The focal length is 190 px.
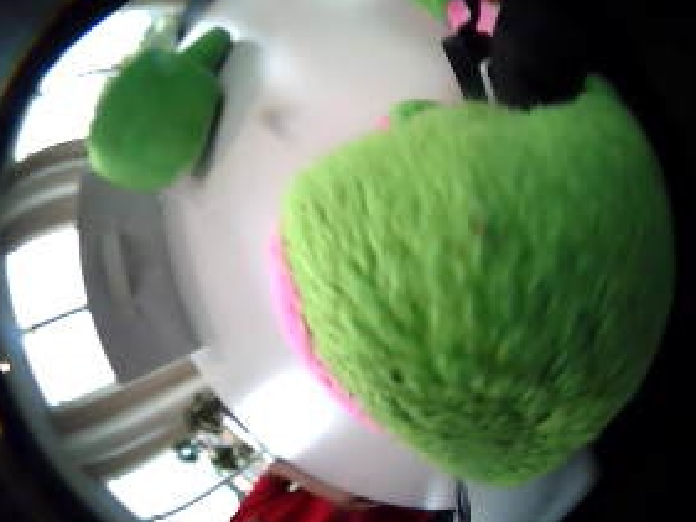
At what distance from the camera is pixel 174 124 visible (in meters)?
0.067

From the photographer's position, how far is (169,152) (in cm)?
7.6

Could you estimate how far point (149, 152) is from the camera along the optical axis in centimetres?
6.5

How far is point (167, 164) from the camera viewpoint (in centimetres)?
8.1

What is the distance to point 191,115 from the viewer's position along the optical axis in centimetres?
7.3
